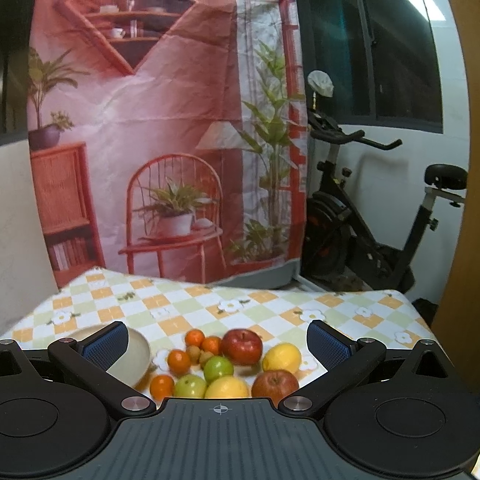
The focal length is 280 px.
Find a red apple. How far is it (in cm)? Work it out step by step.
Position in the image: (241, 344)
Edges: (221, 347), (262, 347)
Span in the image = 262 − 221 = 41 px
Real span ≈ 6.5 cm
Depth = focal length × real span / span in the image = 280 × 6.5 / 41 = 44.4 cm
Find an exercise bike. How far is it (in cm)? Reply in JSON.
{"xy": [339, 240], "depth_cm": 136.8}
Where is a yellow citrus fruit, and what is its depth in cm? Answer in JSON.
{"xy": [284, 355], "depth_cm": 38.8}
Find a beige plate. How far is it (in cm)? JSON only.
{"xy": [132, 364], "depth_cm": 43.6}
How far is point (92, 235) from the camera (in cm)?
96.3
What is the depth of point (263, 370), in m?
0.424
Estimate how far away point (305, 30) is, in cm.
146.9
